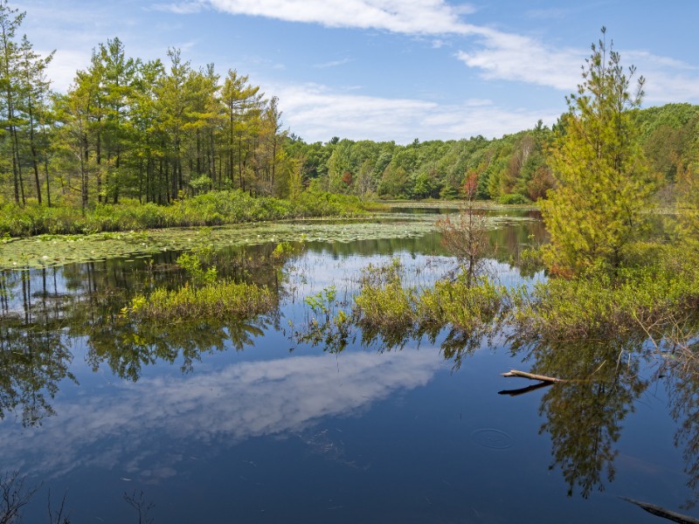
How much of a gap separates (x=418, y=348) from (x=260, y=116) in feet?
130

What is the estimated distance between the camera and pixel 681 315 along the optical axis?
31.5 feet

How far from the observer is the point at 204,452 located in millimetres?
5363

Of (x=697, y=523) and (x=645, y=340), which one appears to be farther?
(x=645, y=340)

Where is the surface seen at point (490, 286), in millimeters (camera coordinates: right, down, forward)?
(3392, 578, 11109)

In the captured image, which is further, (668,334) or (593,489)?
(668,334)

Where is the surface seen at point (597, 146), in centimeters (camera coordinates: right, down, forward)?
(588, -275, 1097)

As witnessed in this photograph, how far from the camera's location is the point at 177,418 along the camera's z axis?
615 centimetres

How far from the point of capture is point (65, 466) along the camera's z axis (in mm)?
5090

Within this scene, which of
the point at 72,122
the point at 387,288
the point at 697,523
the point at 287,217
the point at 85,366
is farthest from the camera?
the point at 287,217

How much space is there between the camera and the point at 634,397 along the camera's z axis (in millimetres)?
6637

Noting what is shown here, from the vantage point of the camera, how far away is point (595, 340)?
869 cm

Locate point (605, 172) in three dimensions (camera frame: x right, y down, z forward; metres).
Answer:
(5.84, -2.04, 10.53)

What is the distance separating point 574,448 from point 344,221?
35091mm

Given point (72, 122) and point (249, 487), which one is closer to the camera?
point (249, 487)

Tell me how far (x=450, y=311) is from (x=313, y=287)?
5.01 metres

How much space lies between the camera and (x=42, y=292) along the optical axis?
12.9 meters

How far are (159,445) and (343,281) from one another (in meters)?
9.23

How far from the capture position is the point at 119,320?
10297 mm

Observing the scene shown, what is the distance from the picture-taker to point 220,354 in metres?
8.55

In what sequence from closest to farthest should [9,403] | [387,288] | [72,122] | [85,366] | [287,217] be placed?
1. [9,403]
2. [85,366]
3. [387,288]
4. [72,122]
5. [287,217]

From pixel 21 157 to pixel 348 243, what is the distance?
78.8 ft

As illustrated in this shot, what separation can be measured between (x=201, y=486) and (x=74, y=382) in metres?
3.82
